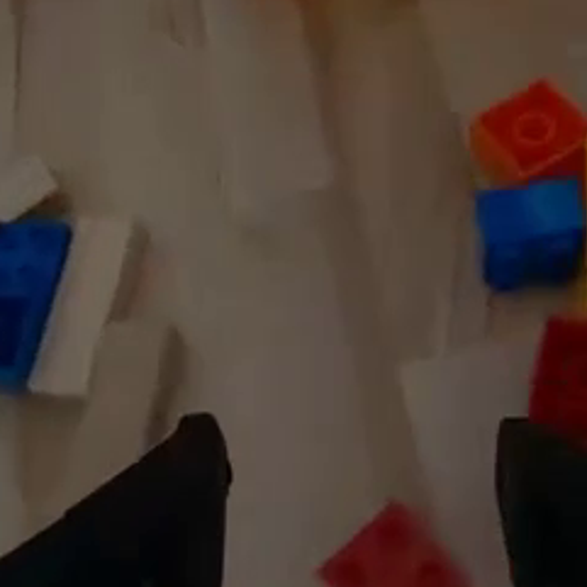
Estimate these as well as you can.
[request] Determine the physical width of the blue studded plastic brick at (534, 215). Answer in cm. Digits only.
[reply] 3.0
